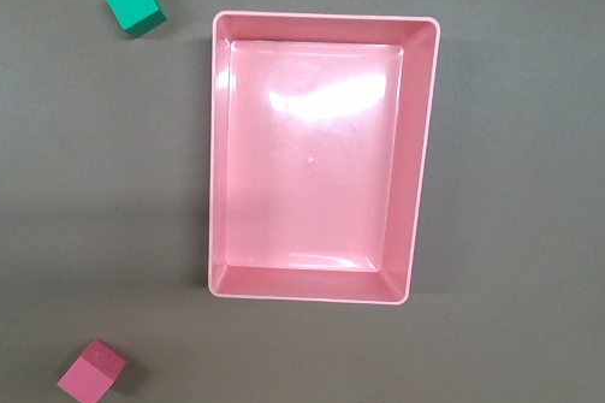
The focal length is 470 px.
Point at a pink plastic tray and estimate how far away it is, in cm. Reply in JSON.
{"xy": [324, 95], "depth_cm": 59.9}
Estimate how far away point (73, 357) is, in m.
0.71
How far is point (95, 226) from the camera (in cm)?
65.5
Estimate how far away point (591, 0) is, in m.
0.56
